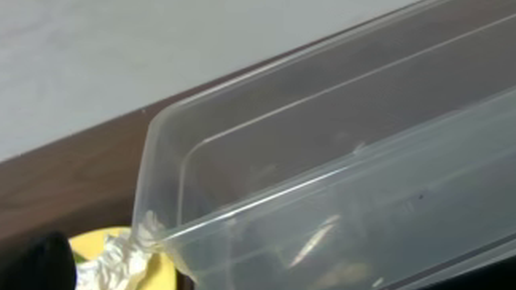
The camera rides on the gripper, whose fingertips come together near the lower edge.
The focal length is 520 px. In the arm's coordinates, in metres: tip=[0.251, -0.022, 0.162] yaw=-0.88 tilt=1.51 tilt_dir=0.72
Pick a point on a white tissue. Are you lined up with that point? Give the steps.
White tissue: at (109, 279)
Going straight down, the gripper lands: below the image
Error right in the image ≈ -0.206 m
Error up in the image ≈ 0.174 m
Image right, in the arm's axes = (cos(yaw), sin(yaw)) = (cos(-0.88), sin(-0.88)) = (0.637, -0.771)
Image up, in the arm's axes = (-sin(yaw), cos(yaw)) = (0.771, 0.637)
Move = error right * image right + error up * image up = -0.206 * (0.637, -0.771) + 0.174 * (0.771, 0.637) = (0.003, 0.270) m
Target = tip + move = (0.251, -0.022) + (0.003, 0.270) = (0.254, 0.248) m
Distance to move = sqrt(0.003^2 + 0.270^2) = 0.270 m
Lined up (within 0.02 m)? 0.270 >= 0.02, so no
